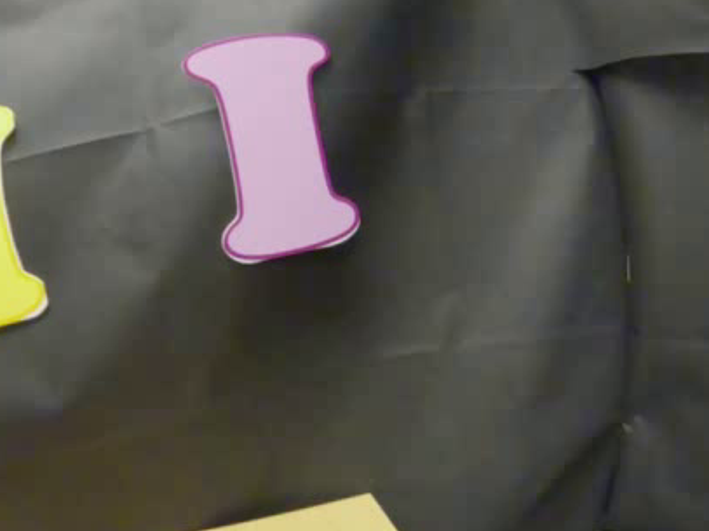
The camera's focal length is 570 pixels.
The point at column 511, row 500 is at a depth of 730 millimeters.
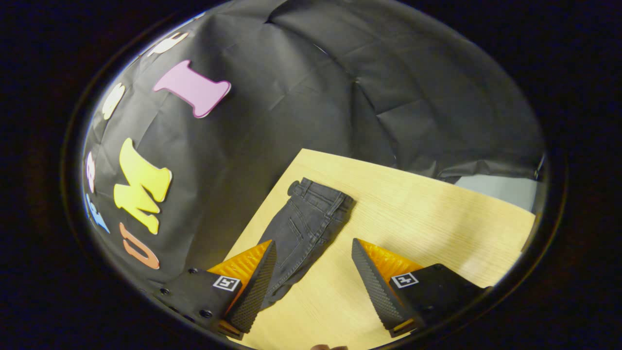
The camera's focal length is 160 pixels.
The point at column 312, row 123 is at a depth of 557 millimeters.
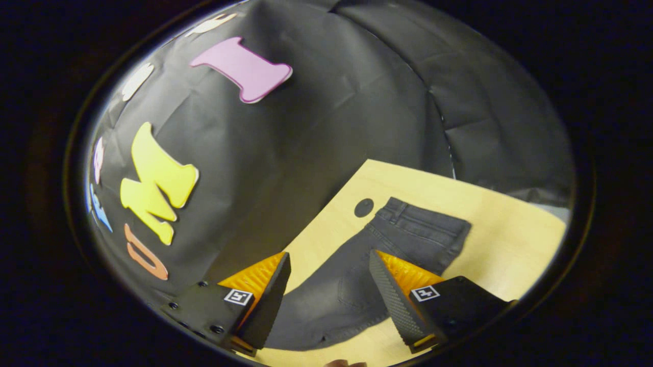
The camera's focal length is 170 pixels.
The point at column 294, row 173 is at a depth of 414 millimeters.
